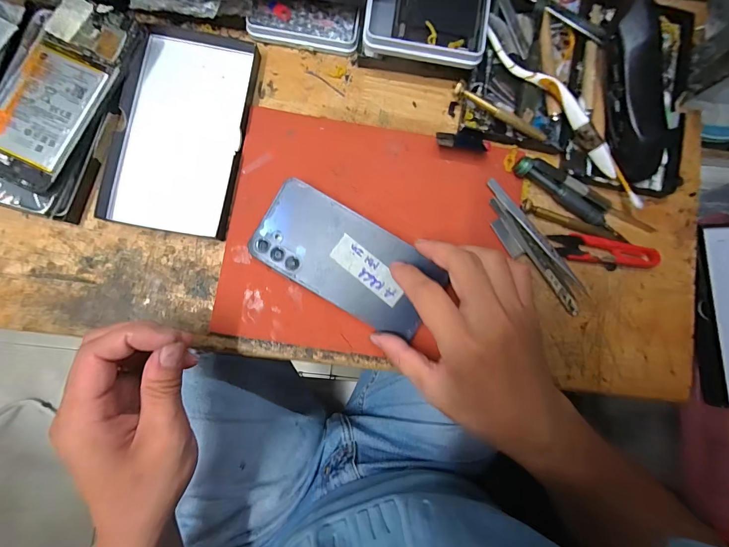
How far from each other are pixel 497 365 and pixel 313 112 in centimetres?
26.1

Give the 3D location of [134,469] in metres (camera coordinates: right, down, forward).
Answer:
(-0.135, 0.116, 0.197)

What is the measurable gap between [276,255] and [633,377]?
1.111 ft

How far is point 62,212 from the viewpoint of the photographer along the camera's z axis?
0.277 metres

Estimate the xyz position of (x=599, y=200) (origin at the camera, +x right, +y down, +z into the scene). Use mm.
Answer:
(212, -66, 302)

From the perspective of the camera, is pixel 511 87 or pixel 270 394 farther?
pixel 270 394

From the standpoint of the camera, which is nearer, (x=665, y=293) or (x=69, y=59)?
(x=69, y=59)

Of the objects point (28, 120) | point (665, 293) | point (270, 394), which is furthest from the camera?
point (270, 394)

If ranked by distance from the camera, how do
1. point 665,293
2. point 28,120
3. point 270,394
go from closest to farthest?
point 28,120 → point 665,293 → point 270,394

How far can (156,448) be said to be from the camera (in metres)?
0.205

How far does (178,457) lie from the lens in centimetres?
21.4

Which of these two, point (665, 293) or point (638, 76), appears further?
point (665, 293)

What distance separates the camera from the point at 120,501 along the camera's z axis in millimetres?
197

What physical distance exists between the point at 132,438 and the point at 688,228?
477 millimetres

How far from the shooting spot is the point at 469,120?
12.05 inches

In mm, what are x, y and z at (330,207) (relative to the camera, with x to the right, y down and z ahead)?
(-28, -55, 276)

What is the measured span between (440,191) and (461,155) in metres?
0.039

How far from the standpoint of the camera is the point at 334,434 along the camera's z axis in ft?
1.402

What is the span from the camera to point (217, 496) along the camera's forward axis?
1.148 feet

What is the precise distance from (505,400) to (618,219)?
225mm

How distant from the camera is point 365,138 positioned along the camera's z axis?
30.3cm

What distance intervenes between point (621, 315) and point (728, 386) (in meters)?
0.120

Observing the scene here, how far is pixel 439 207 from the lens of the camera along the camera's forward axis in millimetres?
304
